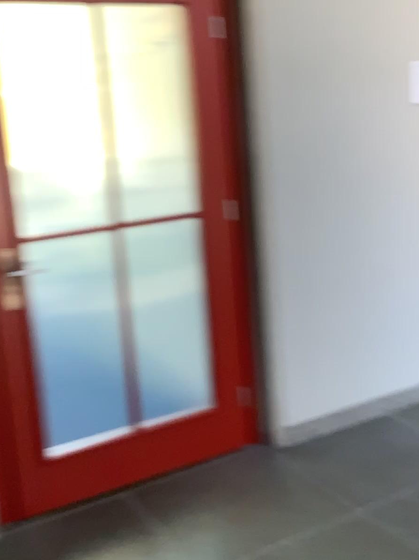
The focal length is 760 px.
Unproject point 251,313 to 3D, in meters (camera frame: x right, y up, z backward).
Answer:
(0.19, -0.15, -3.44)

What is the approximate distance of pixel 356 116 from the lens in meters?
3.47

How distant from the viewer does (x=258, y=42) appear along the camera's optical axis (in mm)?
3175

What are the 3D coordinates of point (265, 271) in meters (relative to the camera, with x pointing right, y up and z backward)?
(0.25, 0.04, -3.35)

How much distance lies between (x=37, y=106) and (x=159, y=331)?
1.05m

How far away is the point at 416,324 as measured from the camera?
3.85m

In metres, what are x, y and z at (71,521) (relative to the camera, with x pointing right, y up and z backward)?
(-0.53, -0.93, -3.04)

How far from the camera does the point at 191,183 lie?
3.21 metres

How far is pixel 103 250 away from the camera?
308 centimetres

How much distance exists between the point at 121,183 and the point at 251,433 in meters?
1.31

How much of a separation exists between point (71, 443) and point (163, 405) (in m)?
0.41

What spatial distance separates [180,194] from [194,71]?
0.52m

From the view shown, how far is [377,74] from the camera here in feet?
11.4

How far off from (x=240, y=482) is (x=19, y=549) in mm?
901

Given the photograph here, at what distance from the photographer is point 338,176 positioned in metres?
3.47

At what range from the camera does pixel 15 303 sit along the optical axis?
2943 millimetres

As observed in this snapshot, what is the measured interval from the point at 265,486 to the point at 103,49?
187cm

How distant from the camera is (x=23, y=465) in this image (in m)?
3.07
